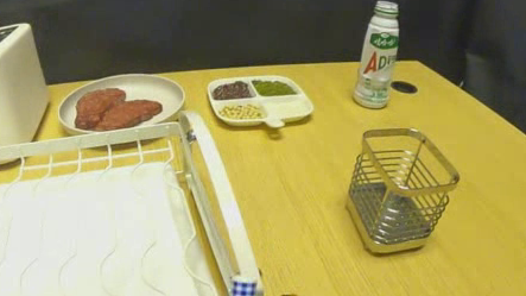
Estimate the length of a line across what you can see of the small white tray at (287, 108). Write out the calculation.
True size ≈ 15.9 cm
Edge pixels: (209, 100), (310, 100)
Size in pixels = 310 - 209 = 101 px
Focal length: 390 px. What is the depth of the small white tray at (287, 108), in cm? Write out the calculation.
Depth = focal length × true size / size in pixels = 390 × 15.9 / 101 = 61.4 cm
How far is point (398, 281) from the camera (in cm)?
31.8
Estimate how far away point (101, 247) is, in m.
0.34
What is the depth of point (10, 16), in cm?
57.6
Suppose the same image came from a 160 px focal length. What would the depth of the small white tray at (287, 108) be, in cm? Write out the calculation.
Depth = focal length × true size / size in pixels = 160 × 15.9 / 101 = 25.2 cm
